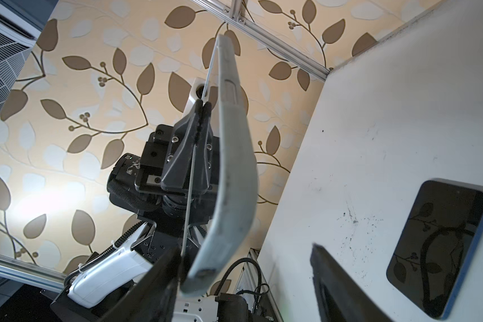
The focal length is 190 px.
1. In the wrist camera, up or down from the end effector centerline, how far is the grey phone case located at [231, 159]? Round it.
Looks like 0.06 meters up.
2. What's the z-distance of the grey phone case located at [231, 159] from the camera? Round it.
I'd estimate 0.06 meters.
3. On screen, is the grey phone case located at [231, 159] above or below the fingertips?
In the photo, the grey phone case located at [231, 159] is above the fingertips.
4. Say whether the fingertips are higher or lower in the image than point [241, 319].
The fingertips are higher in the image.
